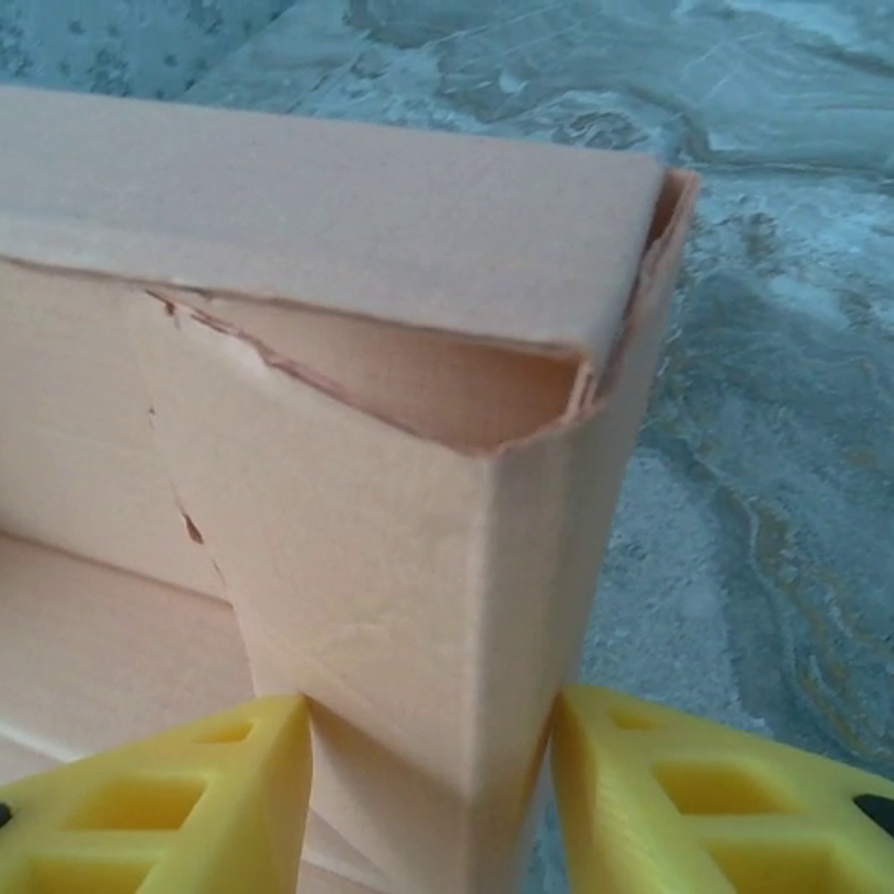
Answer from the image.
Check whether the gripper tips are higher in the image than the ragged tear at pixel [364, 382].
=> no
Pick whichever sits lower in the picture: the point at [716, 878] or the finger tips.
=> the point at [716, 878]
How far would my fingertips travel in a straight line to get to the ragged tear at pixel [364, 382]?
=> 2 in
